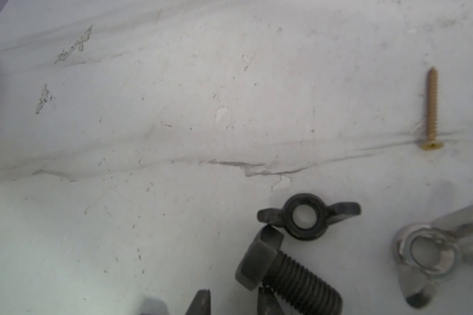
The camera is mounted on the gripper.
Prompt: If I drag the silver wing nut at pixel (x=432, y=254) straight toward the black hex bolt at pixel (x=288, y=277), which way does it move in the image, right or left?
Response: Left.

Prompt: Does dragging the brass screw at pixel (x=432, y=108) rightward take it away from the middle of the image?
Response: Yes.

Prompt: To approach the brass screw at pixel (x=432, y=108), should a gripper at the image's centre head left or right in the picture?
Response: Right.

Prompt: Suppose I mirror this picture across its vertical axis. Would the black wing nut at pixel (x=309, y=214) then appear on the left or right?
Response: Left.

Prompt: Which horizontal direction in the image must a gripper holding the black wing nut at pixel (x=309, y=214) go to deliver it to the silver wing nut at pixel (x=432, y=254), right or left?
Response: Right.

